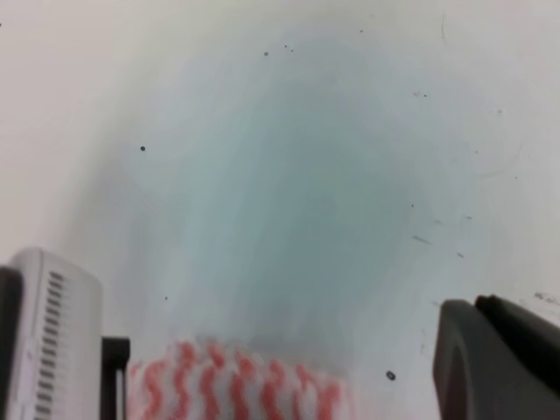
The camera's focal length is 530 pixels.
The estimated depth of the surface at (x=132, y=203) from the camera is 11.3 in.
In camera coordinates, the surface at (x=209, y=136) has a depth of 11.2 in.
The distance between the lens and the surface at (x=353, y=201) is 9.9 in.
